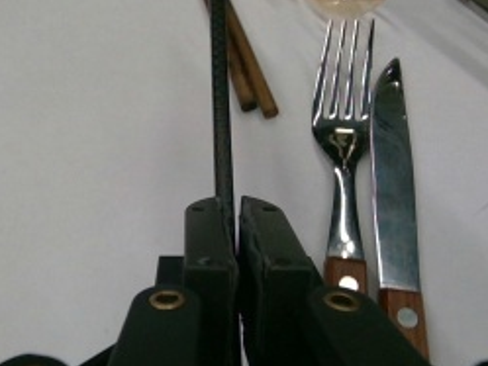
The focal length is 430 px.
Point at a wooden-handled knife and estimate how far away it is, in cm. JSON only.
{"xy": [392, 173], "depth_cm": 15.7}
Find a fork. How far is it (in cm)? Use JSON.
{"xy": [340, 124], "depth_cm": 17.3}
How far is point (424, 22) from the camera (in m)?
0.199
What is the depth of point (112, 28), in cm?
22.0
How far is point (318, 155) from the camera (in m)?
0.170
